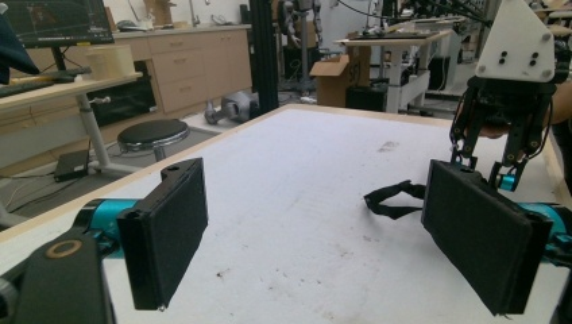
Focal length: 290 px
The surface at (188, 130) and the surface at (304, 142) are 0.99 metres apart.
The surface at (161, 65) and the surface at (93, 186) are 1.41 metres apart.
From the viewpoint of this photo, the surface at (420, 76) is 2.46 metres away.
